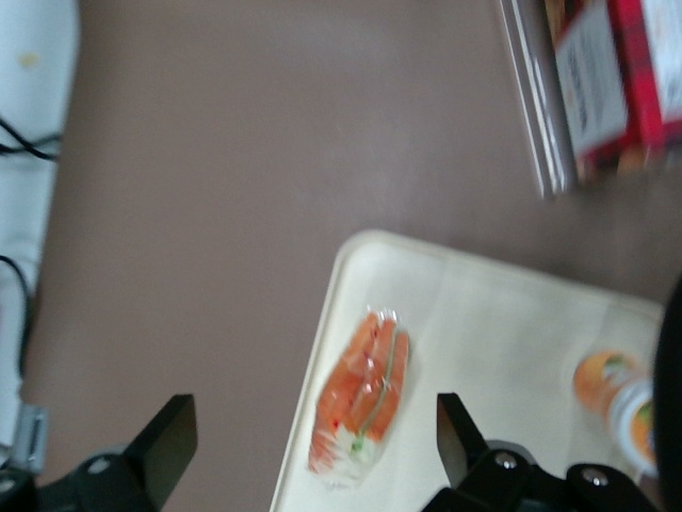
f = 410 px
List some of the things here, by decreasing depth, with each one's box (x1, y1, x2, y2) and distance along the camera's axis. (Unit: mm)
1. orange wrapped food package: [308, 311, 409, 485], 332 mm
2. white plastic tray: [271, 231, 662, 512], 327 mm
3. orange bottle: [573, 351, 656, 477], 262 mm
4. red plaid box: [546, 0, 682, 181], 214 mm
5. clear plastic container: [499, 0, 682, 198], 206 mm

